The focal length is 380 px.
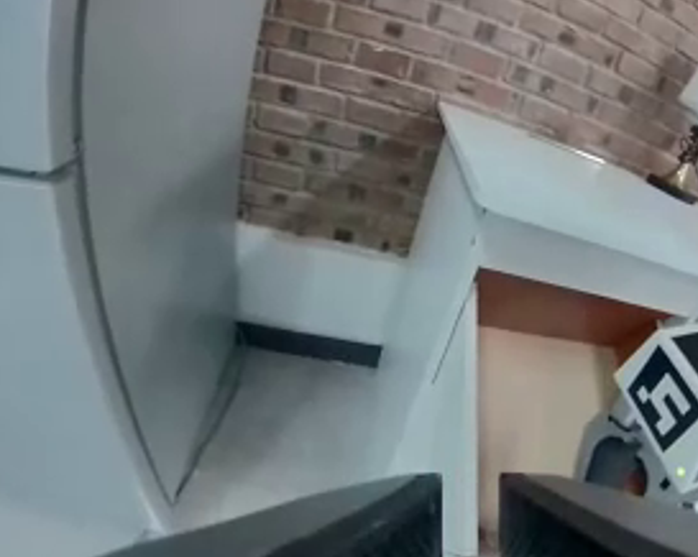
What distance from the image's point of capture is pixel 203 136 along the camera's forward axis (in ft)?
1.97

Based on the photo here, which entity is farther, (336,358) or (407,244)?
(336,358)

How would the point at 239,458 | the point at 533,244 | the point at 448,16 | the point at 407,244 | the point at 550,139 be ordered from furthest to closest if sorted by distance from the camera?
the point at 407,244 > the point at 239,458 > the point at 550,139 > the point at 448,16 > the point at 533,244

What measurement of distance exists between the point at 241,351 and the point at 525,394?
841 millimetres

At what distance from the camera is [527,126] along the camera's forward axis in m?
0.76

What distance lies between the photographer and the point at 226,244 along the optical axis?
2.850 feet

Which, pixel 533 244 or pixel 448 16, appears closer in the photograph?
pixel 533 244

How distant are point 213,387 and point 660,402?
94.8 cm

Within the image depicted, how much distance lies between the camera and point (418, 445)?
0.47m

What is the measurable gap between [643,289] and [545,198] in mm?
135

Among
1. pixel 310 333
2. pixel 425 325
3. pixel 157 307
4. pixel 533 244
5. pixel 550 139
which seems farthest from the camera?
pixel 310 333

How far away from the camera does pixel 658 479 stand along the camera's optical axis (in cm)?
18.6

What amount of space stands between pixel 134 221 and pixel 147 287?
108 millimetres

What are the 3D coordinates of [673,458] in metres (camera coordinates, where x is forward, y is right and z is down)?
(0.152, 0.176, 0.106)

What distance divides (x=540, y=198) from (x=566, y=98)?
1.898 ft

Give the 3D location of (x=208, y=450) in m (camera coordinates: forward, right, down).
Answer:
(0.843, -0.328, 0.379)

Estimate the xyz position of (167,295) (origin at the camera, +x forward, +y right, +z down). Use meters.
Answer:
(0.603, -0.282, 0.025)

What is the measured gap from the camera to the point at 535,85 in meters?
0.71

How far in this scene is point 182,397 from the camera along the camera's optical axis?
2.403ft

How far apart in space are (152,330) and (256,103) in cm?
52.1

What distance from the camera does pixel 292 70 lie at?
771 mm

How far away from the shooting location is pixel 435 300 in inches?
19.33

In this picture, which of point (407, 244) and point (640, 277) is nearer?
point (640, 277)
